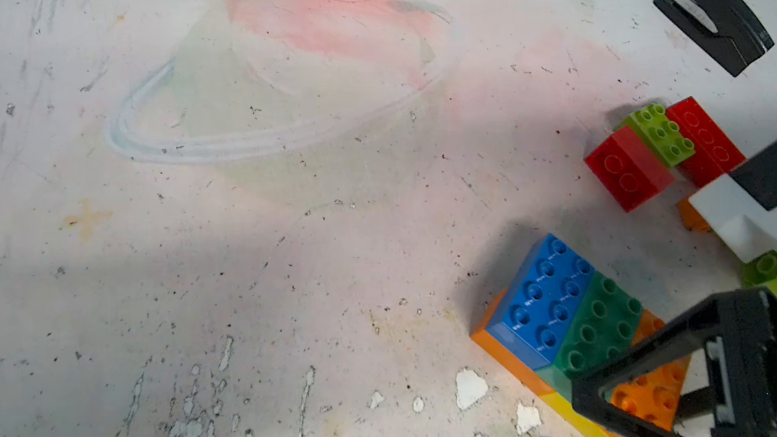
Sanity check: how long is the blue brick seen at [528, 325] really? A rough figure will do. I make the blue brick seen at [528, 325] about 65 millimeters.
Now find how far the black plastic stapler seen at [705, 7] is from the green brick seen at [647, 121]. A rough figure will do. It comes to 166 millimeters.
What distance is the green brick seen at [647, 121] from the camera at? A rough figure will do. I'd estimate 341 millimeters.
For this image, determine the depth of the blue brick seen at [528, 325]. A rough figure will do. Looks like 231 millimeters.
